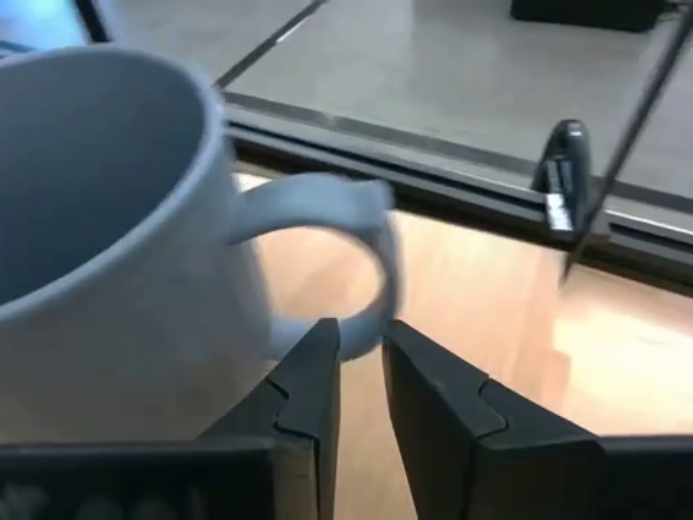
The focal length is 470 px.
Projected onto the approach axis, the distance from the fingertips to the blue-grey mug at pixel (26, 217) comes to 3.4cm.
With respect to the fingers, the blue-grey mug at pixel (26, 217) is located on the left.
